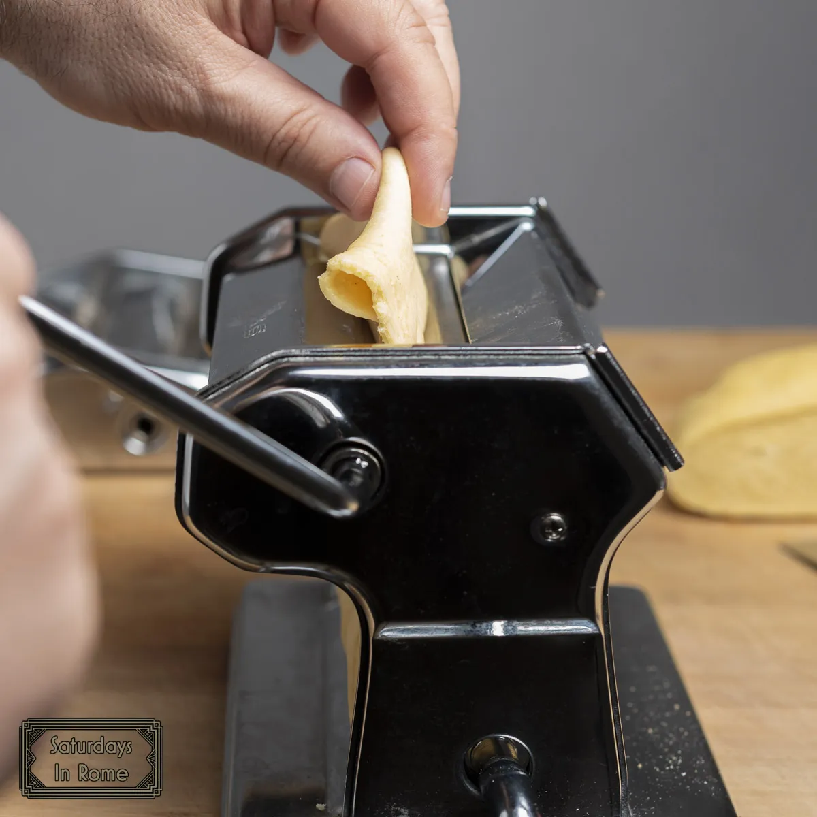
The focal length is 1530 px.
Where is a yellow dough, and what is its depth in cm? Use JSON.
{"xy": [378, 262], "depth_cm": 41.2}
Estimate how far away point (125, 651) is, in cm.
52.1
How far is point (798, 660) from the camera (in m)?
0.528
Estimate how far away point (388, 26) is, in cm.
49.6
